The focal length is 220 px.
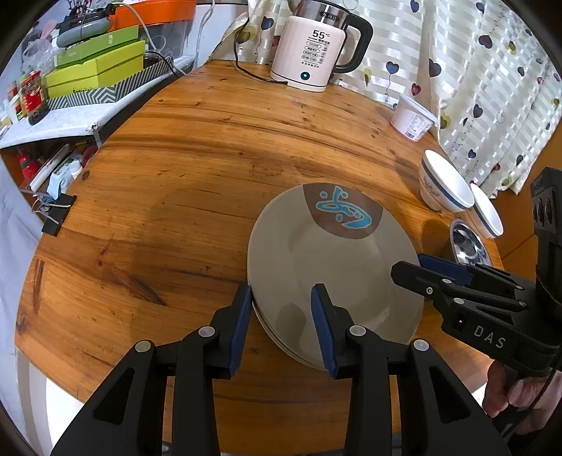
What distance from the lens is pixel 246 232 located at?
180 mm

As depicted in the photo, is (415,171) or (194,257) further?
(415,171)

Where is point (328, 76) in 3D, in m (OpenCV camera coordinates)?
(0.117, -0.380, 0.405)

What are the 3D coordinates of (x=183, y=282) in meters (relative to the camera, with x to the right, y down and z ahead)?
(-0.070, 0.035, 0.145)

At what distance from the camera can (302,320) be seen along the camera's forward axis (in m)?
0.127

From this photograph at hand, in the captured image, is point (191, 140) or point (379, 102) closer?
point (191, 140)

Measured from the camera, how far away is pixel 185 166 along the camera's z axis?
0.204 m

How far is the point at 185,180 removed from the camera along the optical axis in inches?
7.65

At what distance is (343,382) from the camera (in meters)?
0.130

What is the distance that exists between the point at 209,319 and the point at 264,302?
0.047 metres

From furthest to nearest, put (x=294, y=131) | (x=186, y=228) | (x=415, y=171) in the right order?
(x=415, y=171), (x=294, y=131), (x=186, y=228)

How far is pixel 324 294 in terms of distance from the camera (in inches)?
4.21

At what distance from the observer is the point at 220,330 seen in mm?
80

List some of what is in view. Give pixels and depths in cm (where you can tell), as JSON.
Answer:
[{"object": "white kettle", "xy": [312, 45]}, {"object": "round wooden table", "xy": [196, 168], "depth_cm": 20.6}, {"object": "white tub", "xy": [412, 117], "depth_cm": 37.4}]

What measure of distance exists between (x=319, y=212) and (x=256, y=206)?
59 millimetres

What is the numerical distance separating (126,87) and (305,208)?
424mm

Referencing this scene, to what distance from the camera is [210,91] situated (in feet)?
1.029

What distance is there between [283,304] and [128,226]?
0.146 meters
